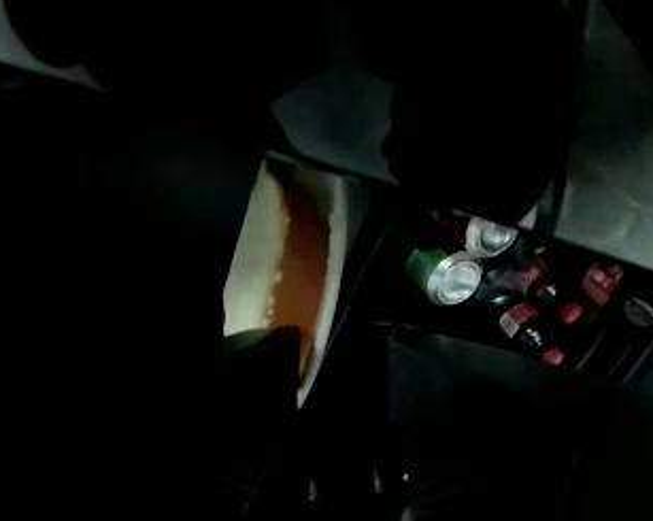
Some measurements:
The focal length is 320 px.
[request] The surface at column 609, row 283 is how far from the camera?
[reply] 298 mm
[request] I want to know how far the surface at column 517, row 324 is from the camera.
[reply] 411 mm
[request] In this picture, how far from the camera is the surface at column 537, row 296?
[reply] 398 mm
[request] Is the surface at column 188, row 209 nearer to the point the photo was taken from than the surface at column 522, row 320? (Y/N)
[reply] Y
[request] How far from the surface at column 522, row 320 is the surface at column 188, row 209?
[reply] 428 mm
